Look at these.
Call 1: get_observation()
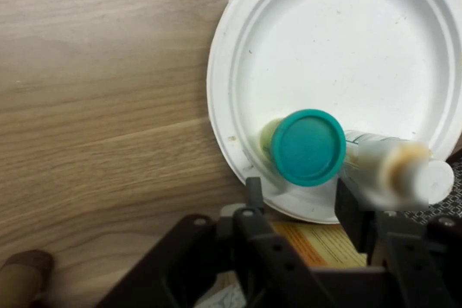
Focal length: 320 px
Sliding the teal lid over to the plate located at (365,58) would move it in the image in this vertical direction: up.
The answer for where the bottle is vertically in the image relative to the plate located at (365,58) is down.
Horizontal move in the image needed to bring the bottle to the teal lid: left.
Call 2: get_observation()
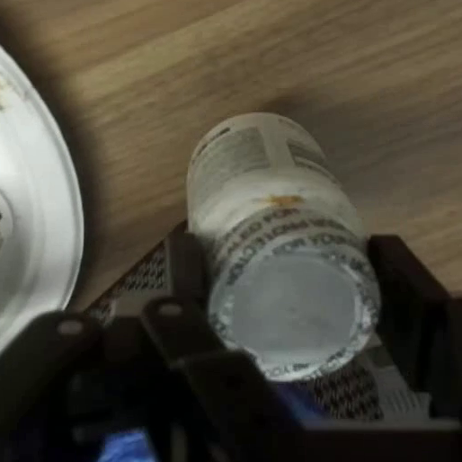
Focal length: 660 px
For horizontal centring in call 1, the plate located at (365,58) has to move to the left.
